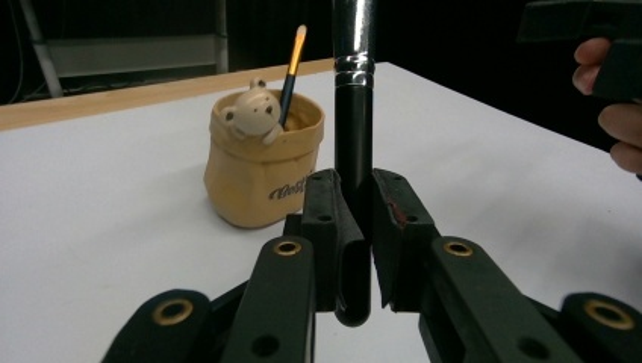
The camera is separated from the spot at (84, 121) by 0.317 m.
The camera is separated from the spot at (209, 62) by 1.740 m.
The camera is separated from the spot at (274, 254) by 0.065 m.
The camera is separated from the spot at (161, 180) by 0.267 m.
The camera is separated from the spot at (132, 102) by 0.402 m.
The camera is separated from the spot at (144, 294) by 0.187 m.
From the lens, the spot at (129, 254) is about 0.206 m away.
